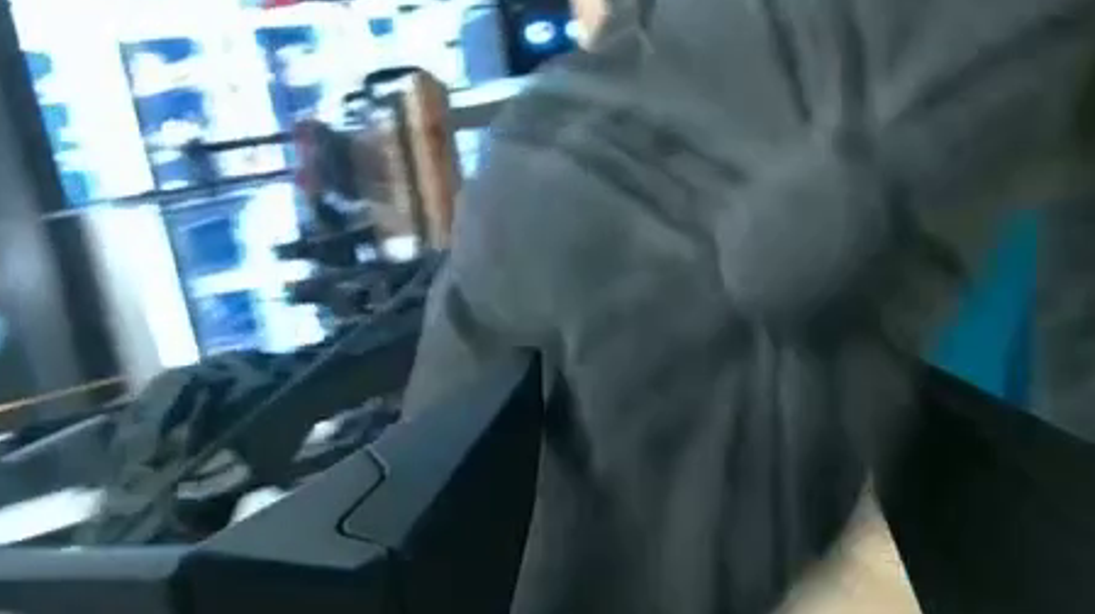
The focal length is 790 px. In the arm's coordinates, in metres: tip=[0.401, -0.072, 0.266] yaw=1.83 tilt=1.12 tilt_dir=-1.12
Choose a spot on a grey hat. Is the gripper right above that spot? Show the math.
Grey hat: at (769, 283)
Going straight down, the gripper lands at: (722, 395)
Offset right in the picture ≈ 0.007 m
Offset up in the picture ≈ 0.022 m
Picture right, in the arm's axes = (cos(yaw), sin(yaw)) = (cos(1.83), sin(1.83)) = (-0.256, 0.967)
Picture up, in the arm's axes = (-sin(yaw), cos(yaw)) = (-0.967, -0.256)
Move = offset right × picture right + offset up × picture up = 0.007 × (-0.256, 0.967) + 0.022 × (-0.967, -0.256) = (-0.023, 0.001) m
Goal = tip + move = (0.401, -0.072) + (-0.023, 0.001) = (0.378, -0.071) m
Length of the move = √((-0.023)² + 0.001²) = 0.023 m
Lined up (within 0.02 m)? 0.023 ≥ 0.02, so no
